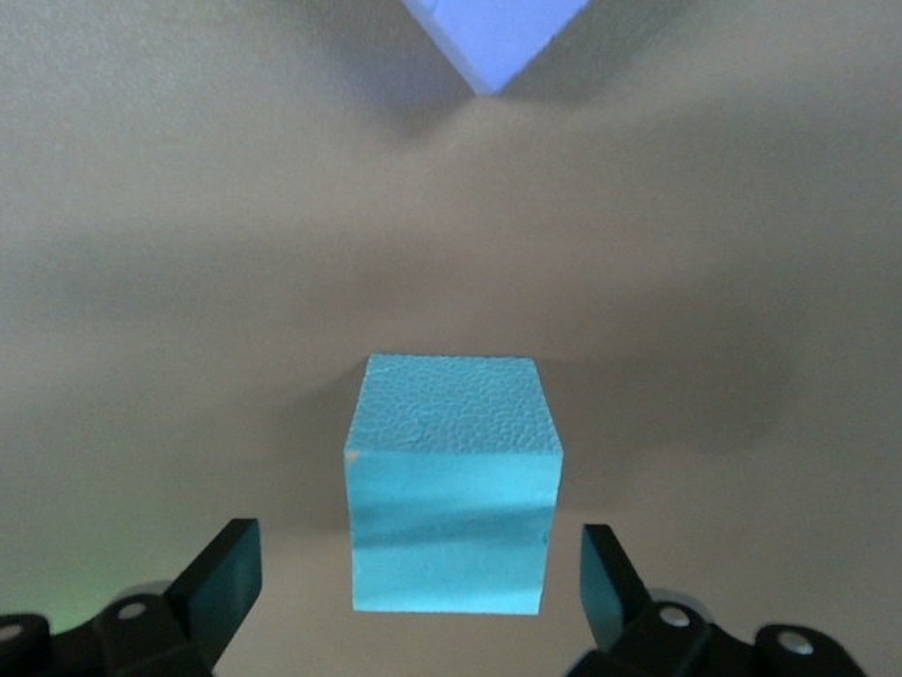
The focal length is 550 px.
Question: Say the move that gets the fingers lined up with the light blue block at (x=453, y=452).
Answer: Right by 1.0 cm, up by 3.6 cm

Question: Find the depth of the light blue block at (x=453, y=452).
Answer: Around 14.1 cm

